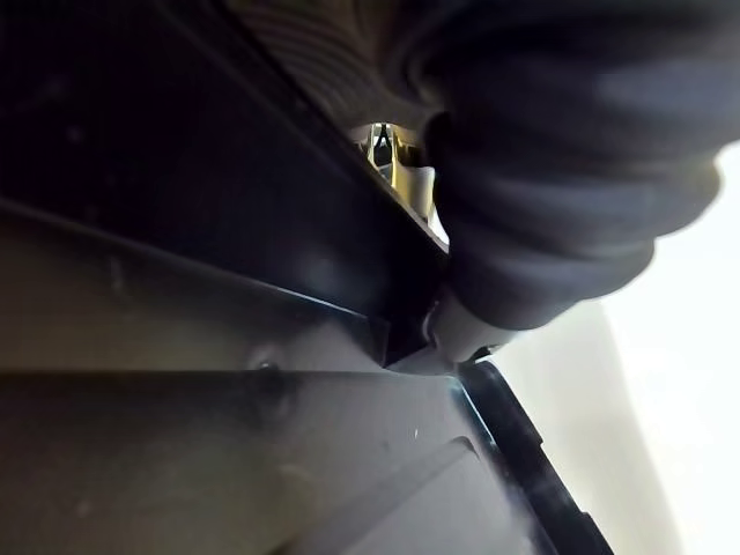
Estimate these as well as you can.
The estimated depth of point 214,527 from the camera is 5.9 cm.
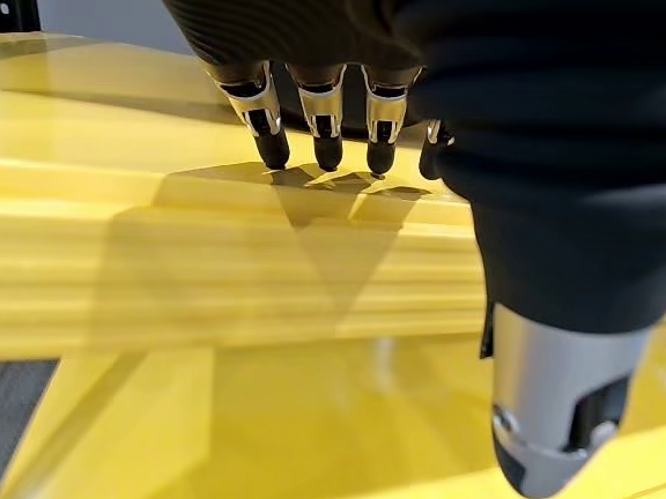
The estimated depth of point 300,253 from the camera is 12.0 cm.
